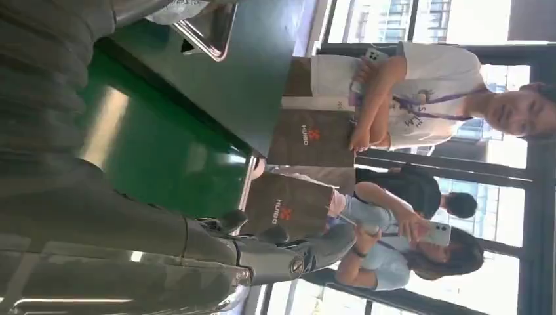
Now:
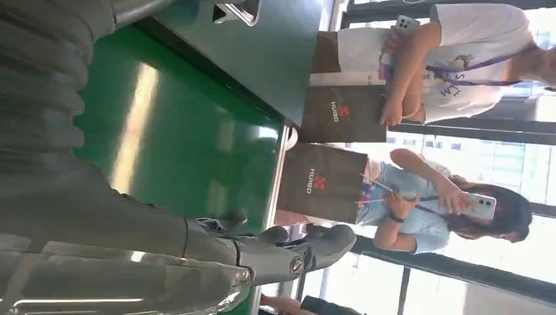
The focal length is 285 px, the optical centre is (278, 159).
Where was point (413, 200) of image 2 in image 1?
[375, 235]
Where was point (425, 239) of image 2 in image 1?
[386, 276]
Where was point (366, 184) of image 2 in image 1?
[331, 217]
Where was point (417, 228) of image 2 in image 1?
[379, 264]
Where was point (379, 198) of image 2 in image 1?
hidden
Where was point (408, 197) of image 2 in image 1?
[371, 232]
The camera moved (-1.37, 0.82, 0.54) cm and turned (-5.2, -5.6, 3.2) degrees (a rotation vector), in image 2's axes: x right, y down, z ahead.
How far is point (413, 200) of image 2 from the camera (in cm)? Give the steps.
In image 1: (375, 235)
Lens distortion: small
Corrected for the turn = (375, 235) rotated by (5.2, 5.6, -3.2) degrees = (409, 204)
Disparity in x = 409 − 413 = -4 px, too small to triangulate
Depth by eye ≈ 83.0 cm
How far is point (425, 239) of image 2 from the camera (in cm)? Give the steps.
In image 1: (386, 276)
Lens distortion: small
Corrected for the turn = (386, 276) rotated by (5.2, 5.6, -3.2) degrees = (421, 244)
Disparity in y = 244 − 239 = 5 px, too small to triangulate
Depth by eye ≈ 91.0 cm
